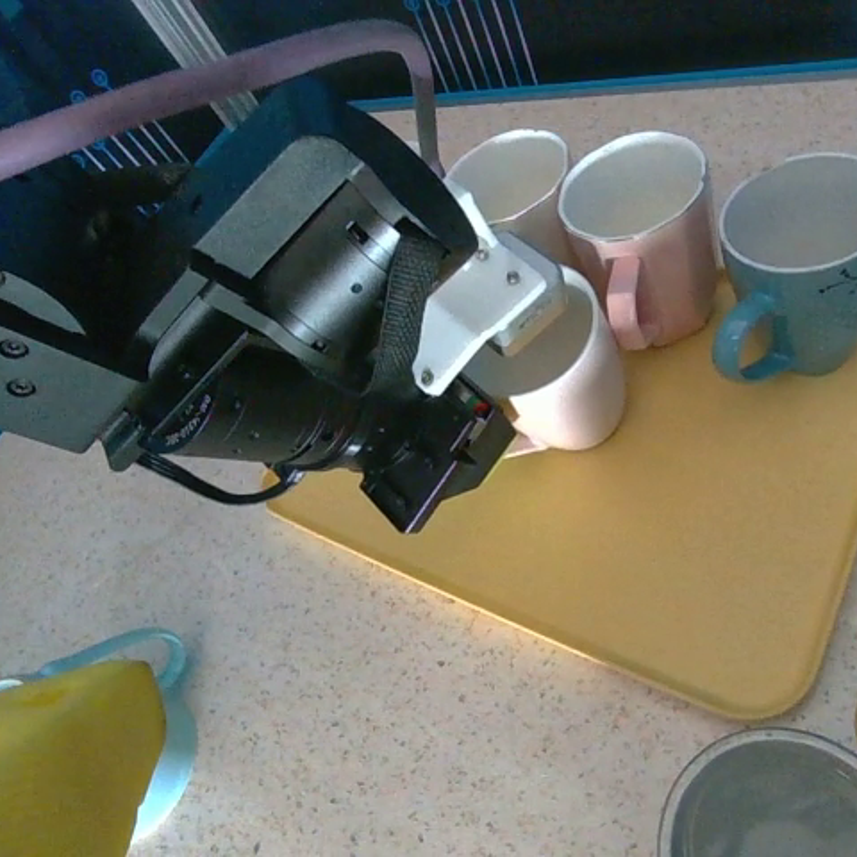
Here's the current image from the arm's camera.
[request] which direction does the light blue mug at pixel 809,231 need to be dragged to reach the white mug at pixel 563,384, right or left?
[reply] Left.
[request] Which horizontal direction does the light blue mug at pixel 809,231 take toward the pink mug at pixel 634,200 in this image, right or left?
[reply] Left.
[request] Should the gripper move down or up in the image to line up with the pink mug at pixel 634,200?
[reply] Up.
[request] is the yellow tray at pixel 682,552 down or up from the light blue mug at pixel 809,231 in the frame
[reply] Down.
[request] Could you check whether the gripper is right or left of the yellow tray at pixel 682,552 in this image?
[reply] Left.
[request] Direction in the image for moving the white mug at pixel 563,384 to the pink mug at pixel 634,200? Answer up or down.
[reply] Up.
